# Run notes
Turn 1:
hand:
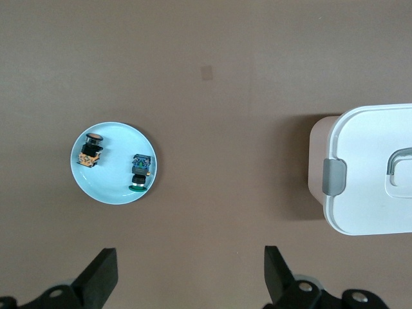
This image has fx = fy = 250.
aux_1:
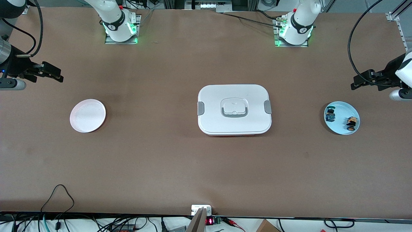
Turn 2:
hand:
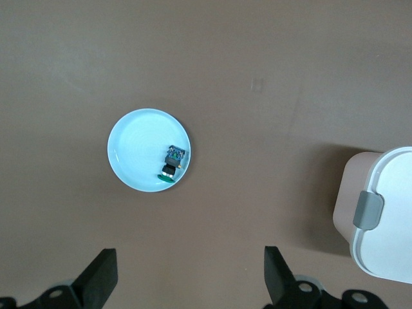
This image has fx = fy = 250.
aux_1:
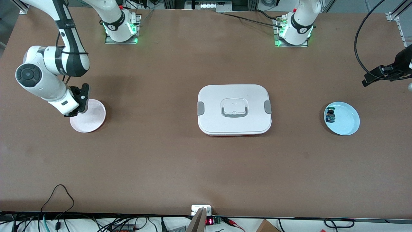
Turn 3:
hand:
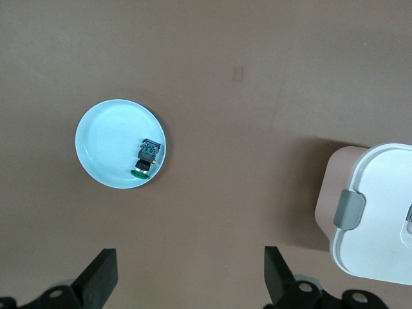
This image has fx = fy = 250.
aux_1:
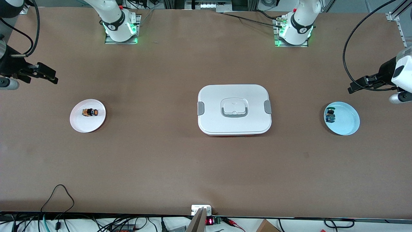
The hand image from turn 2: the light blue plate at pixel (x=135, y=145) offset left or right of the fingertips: 153 millimeters left
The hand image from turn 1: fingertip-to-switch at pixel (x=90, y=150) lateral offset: 237 millimeters left
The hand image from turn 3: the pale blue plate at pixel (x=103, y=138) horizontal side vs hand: left
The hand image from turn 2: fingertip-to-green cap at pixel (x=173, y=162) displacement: 65 millimeters left, 17 millimeters up, 376 millimeters forward
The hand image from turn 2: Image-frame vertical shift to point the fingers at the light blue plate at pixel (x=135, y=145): up
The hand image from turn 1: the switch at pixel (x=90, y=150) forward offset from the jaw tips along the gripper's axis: 362 millimeters
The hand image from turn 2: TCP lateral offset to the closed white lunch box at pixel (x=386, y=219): 314 millimeters right
